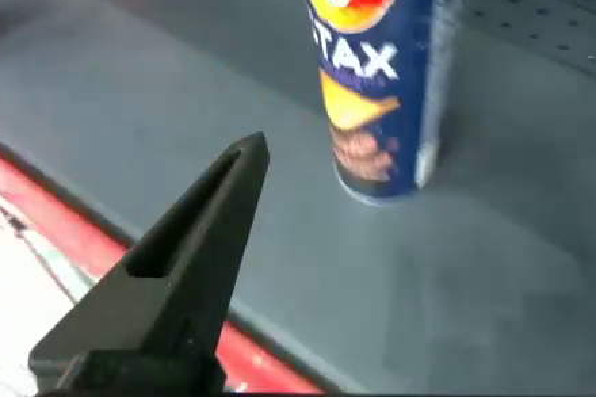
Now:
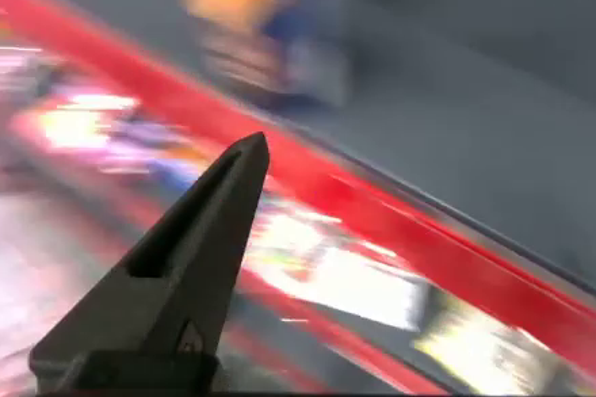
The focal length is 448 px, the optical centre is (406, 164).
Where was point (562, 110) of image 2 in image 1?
[551, 277]
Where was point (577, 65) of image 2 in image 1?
[573, 207]
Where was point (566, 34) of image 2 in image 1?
[562, 160]
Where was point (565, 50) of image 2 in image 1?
[559, 185]
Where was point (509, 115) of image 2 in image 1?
[486, 290]
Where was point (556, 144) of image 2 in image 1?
[539, 331]
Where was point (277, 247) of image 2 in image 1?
hidden
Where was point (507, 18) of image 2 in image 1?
[492, 141]
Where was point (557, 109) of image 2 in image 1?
[544, 275]
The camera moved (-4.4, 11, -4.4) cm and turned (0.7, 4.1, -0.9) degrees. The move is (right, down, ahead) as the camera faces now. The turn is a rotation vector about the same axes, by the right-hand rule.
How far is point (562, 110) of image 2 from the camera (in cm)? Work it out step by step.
In image 1: (551, 277)
Lens distortion: small
Without the rotation = (551, 277) rotated by (-0.7, -4.1, 0.9) degrees = (515, 282)
Disparity in y = 282 - 110 = 172 px
Pixels from centre = 282 - 164 = 118 px
Depth = (focal length * move down - pixels from centre * move ahead) / disparity = (448 * 11 - 118 * (-4.4)) / 172 = (4928 - (-519.2)) / 172 = 5447.2 / 172 = 31.7 cm
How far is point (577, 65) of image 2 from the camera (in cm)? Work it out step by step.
In image 1: (573, 207)
Lens distortion: small
Without the rotation = (573, 207) rotated by (-0.7, -4.1, 0.9) degrees = (537, 214)
Disparity in y = 214 - 65 = 149 px
Pixels from centre = 214 - 164 = 50 px
Depth = (focal length * move down - pixels from centre * move ahead) / disparity = (448 * 11 - 50 * (-4.4)) / 149 = (4928 - (-220)) / 149 = 5148 / 149 = 34.6 cm
